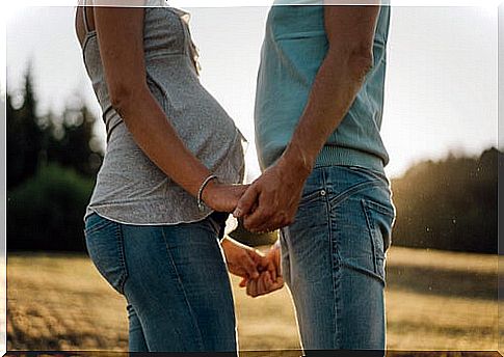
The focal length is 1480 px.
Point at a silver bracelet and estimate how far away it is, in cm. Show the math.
Position in the image: (201, 192)
Edges: (200, 211), (211, 174)
Apparent size = √((211 - 200)² + (211 - 174)²) = 39 px
True size ≈ 7.5 cm
Depth = focal length × true size / apparent size = 1480 × 7.5 / 39 = 284.6 cm
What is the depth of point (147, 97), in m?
2.924
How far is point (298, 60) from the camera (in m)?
2.948
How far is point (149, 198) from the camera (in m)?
2.920
